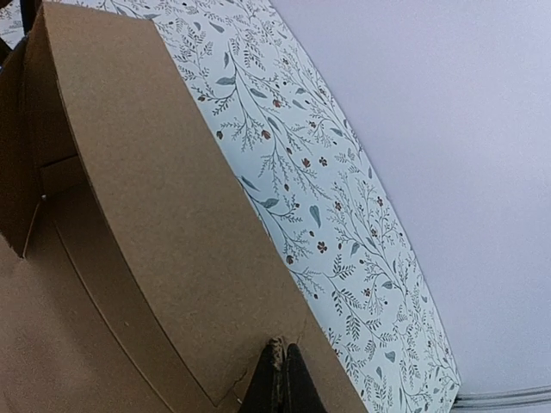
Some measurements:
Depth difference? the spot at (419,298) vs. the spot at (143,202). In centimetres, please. 41.9 cm
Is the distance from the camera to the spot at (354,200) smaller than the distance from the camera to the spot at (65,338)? nope
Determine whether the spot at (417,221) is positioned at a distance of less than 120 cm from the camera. yep
